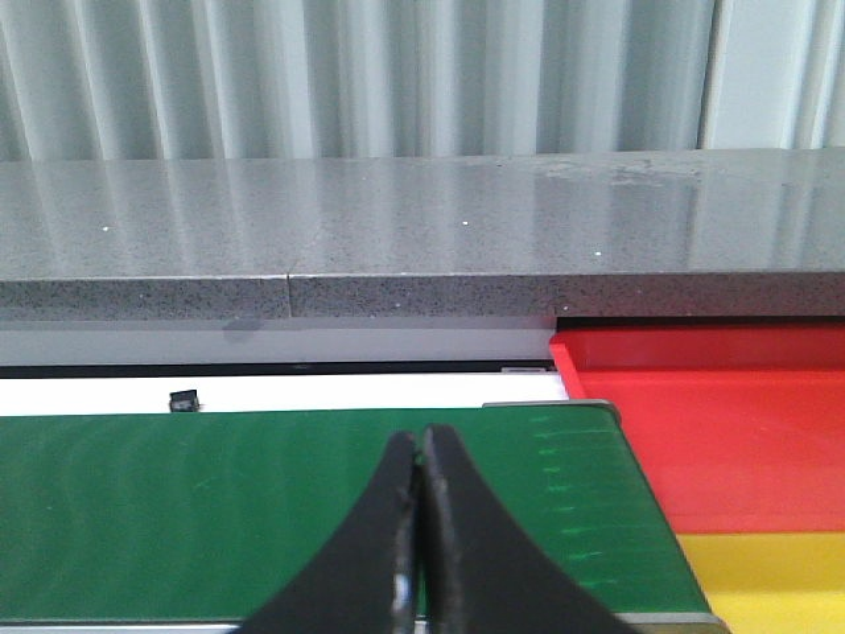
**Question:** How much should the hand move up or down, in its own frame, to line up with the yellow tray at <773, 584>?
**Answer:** 7.0 in down.

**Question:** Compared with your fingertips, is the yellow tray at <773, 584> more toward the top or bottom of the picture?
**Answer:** Bottom.

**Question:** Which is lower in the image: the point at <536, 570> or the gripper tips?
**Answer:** The point at <536, 570>.

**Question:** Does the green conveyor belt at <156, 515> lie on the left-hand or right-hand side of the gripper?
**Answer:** Left.

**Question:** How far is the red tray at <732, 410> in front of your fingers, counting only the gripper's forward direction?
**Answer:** 13.2 in.

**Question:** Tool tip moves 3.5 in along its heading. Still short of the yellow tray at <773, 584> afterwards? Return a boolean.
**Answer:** True

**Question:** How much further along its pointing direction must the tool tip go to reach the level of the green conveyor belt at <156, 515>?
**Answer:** 5.9 in.

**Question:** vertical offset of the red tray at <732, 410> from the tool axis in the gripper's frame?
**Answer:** 7.0 in down.

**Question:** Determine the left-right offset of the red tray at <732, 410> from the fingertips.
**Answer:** 9.0 in right.

